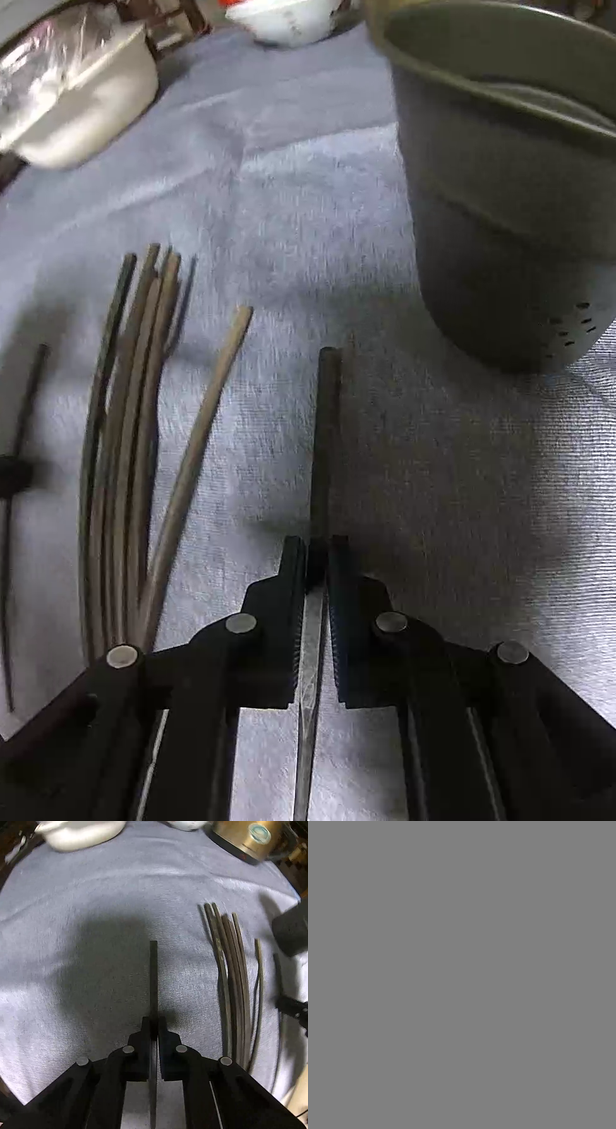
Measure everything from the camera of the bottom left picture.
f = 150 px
- the spot at column 159, row 917 vs the spot at column 131, row 1044, which is further away
- Of the spot at column 159, row 917 and the spot at column 131, row 1044, the one with the larger depth is the spot at column 159, row 917.
- Looking at this photo, is the spot at column 135, row 1045 farther from the camera than the grey cloth at column 80, row 915?
- no
- How far does the single pale chopstick at column 260, row 975 sit from the grey cloth at column 80, row 915? No need to be exact.
- In the real scene, the grey cloth at column 80, row 915 and the single pale chopstick at column 260, row 975 are separated by 9 in, point to point.
